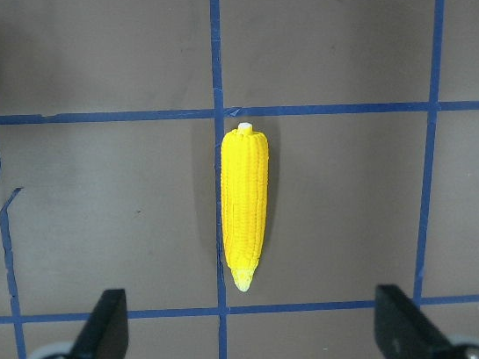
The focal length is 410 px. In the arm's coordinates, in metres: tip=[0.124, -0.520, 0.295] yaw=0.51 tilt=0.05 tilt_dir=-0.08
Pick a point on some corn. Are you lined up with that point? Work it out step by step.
Corn: at (244, 146)
Spot straight below the gripper: (221, 172)
Offset right in the image ≈ 0.023 m
Offset up in the image ≈ 0.028 m
Image right, in the arm's axes = (cos(yaw), sin(yaw)) = (cos(0.51), sin(0.51)) = (0.873, 0.488)
Image up, in the arm's axes = (-sin(yaw), cos(yaw)) = (-0.488, 0.873)
Move = offset right * image right + offset up * image up = 0.023 * (0.873, 0.488) + 0.028 * (-0.488, 0.873) = (0.006, 0.036) m
Target = tip + move = (0.124, -0.520) + (0.006, 0.036) = (0.130, -0.484) m
Distance to move = sqrt(0.006^2 + 0.036^2) = 0.036 m
Lined up (within 0.02 m)? 0.036 >= 0.02, so no
